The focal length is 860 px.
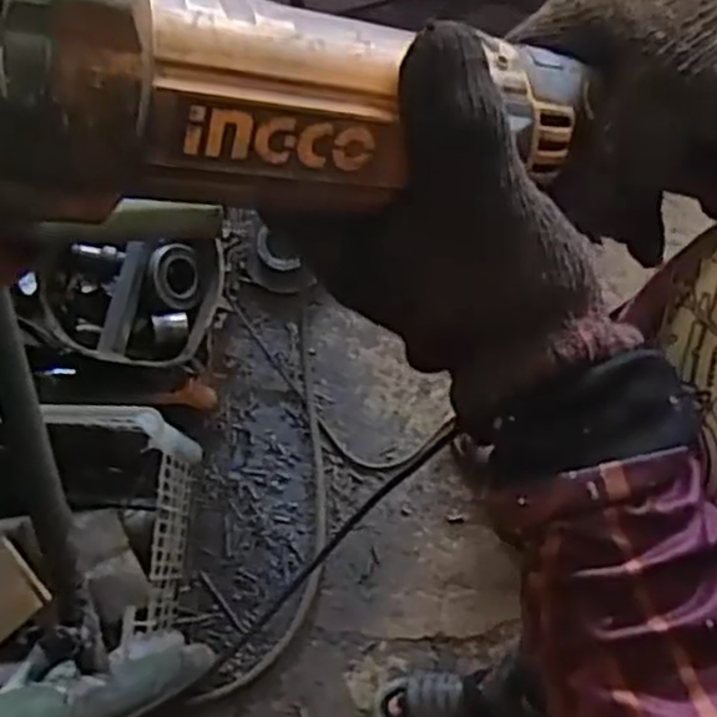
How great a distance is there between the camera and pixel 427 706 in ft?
3.694

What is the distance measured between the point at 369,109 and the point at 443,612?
1057 millimetres

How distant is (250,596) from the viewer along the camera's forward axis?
1.222m

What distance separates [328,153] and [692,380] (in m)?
0.152

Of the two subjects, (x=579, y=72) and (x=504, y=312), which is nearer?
(x=504, y=312)

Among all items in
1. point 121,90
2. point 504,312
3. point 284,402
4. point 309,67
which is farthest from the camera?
point 284,402

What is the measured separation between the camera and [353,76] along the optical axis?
25.2cm

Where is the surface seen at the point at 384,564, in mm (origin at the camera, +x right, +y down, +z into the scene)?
(37, 288, 1229)

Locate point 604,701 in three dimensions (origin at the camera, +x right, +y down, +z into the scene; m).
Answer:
(0.073, 0.102, 0.263)

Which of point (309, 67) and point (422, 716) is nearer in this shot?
point (309, 67)

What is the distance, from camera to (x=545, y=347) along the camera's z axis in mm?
273

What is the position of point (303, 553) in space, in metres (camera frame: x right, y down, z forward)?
(-0.078, 0.274, 1.233)

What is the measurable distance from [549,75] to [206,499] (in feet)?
3.398

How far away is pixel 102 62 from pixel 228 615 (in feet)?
3.593

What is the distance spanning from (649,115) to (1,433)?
1.623ft

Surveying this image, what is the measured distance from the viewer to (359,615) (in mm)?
1216

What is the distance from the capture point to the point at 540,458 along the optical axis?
27.7cm

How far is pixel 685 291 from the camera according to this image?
326 millimetres

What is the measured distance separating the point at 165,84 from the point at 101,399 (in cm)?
89.0

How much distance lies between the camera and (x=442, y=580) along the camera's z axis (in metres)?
1.227

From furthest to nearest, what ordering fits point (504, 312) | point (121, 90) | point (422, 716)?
1. point (422, 716)
2. point (504, 312)
3. point (121, 90)

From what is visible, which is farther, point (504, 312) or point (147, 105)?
point (504, 312)

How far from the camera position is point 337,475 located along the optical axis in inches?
49.79
